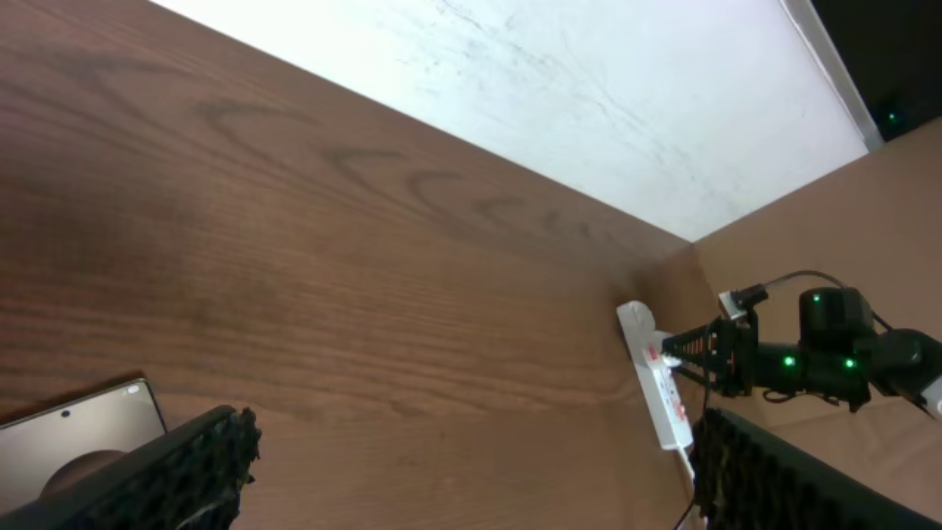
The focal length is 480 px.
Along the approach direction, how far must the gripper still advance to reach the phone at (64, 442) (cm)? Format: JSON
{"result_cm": 10.5}
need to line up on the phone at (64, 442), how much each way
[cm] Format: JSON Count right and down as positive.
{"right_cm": -20.9, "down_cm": 11.5}
